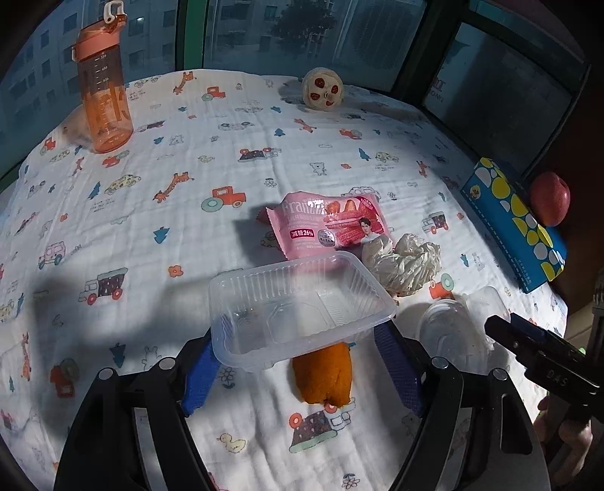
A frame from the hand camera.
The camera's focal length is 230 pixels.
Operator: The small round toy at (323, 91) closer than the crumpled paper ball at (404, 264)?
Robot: no
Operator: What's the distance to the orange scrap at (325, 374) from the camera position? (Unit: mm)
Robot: 133 mm
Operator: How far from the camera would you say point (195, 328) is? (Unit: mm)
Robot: 149 mm
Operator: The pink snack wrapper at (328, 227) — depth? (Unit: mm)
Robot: 201 mm
